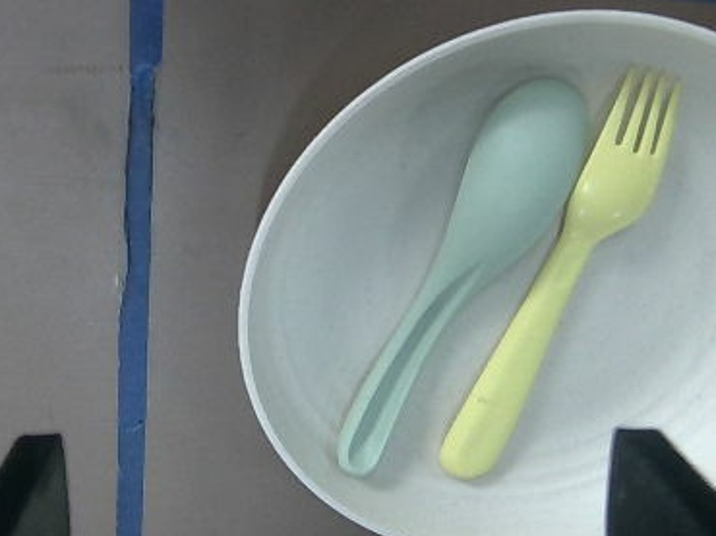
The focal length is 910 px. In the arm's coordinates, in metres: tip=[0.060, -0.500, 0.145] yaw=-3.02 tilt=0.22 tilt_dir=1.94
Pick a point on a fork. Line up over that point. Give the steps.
Fork: at (614, 192)
Going straight down, the gripper lands at: (295, 199)
Error right in the image: about 0.097 m
Error up in the image: about -0.005 m
Image right, in the arm's axes = (cos(yaw), sin(yaw)) = (cos(-3.02), sin(-3.02)) = (-0.993, -0.121)
Image up, in the arm's axes = (-sin(yaw), cos(yaw)) = (0.121, -0.993)
Move = error right * image right + error up * image up = 0.097 * (-0.993, -0.121) + (-0.005) * (0.121, -0.993) = (-0.097, -0.007) m
Goal = tip + move = (0.060, -0.500) + (-0.097, -0.007) = (-0.037, -0.507) m
Length of the move = sqrt((-0.097)^2 + (-0.007)^2) = 0.097 m
Lined up already (within 0.02 m)? 0.097 >= 0.02, so no
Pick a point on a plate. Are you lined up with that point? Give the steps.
Plate: at (701, 333)
Going straight down, the gripper lands at: (295, 199)
Error right in the image: about 0.142 m
Error up in the image: about -0.066 m
Image right, in the arm's axes = (cos(yaw), sin(yaw)) = (cos(-3.02), sin(-3.02)) = (-0.993, -0.121)
Image up, in the arm's axes = (-sin(yaw), cos(yaw)) = (0.121, -0.993)
Move = error right * image right + error up * image up = 0.142 * (-0.993, -0.121) + (-0.066) * (0.121, -0.993) = (-0.149, 0.048) m
Goal = tip + move = (0.060, -0.500) + (-0.149, 0.048) = (-0.089, -0.452) m
Length of the move = sqrt((-0.149)^2 + 0.048^2) = 0.157 m
Lined up (within 0.02 m)? 0.157 >= 0.02, so no
